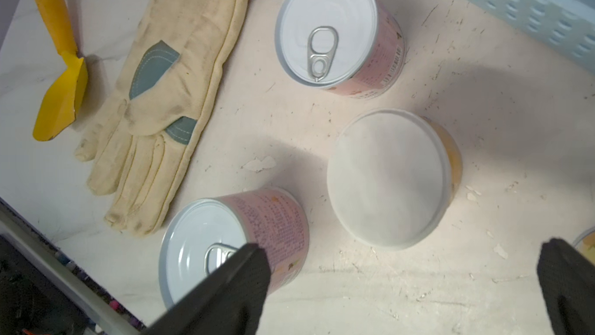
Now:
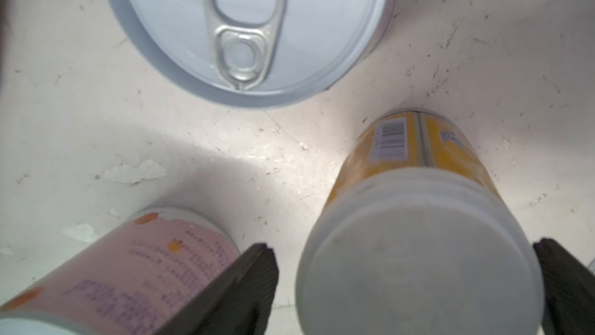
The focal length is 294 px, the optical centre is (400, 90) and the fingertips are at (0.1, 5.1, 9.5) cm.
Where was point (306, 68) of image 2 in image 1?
[342, 70]
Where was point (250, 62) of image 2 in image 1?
[321, 69]
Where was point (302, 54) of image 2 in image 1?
[341, 63]
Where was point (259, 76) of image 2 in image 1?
[324, 74]
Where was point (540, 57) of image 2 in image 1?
[497, 80]
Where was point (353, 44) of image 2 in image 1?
[362, 57]
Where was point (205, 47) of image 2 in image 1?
[305, 64]
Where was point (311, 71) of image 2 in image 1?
[344, 71]
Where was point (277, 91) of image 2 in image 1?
[330, 81]
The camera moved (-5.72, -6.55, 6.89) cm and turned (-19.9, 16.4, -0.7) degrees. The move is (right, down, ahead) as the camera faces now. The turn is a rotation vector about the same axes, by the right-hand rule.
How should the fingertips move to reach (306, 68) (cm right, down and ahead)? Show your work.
In image 1: (342, 70)
Lens distortion: small
Without the rotation = (342, 70) rotated by (19.9, -16.4, 0.7) degrees = (236, -51)
Parallax in y = -51 - 68 = -119 px
Pixels from centre = -51 - 90 = -141 px
Depth = (focal length * move down - pixels from centre * move ahead) / parallax = (294 * (-6.55) - (-141) * 6.89) / (-119) = (-1925.7 - (-971.49)) / (-119) = -954.21 / (-119) = 8.0 cm
Right of the camera = (x - centre x) * depth / focal length = (306 - 400) * 8.0 / 294 = -2.6 cm
Down from the camera = (y - centre y) * depth / focal length = (68 - 90) * 8.0 / 294 = -0.6 cm
From the fingertips = (right, down, depth) - fingertips = (-2.6, -0.6, 8.0) - (0.1, 5.1, 9.5) = (-2.7, -5.7, -1.5) cm
Between the fingers? no
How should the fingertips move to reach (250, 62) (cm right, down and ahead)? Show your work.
In image 1: (321, 69)
Lens distortion: small
Without the rotation = (321, 69) rotated by (19.9, -16.4, 0.7) degrees = (206, -55)
Parallax in y = -55 - 62 = -117 px
Pixels from centre = -55 - 90 = -145 px
Depth = (focal length * move down - pixels from centre * move ahead) / parallax = (294 * (-6.55) - (-145) * 6.89) / (-117) = (-1925.7 - (-999.05)) / (-117) = -926.65 / (-117) = 7.9 cm
Right of the camera = (x - centre x) * depth / focal length = (250 - 400) * 7.9 / 294 = -4.0 cm
Down from the camera = (y - centre y) * depth / focal length = (62 - 90) * 7.9 / 294 = -0.8 cm
From the fingertips = (right, down, depth) - fingertips = (-4.0, -0.8, 7.9) - (0.1, 5.1, 9.5) = (-4.1, -5.9, -1.6) cm
Between the fingers? no
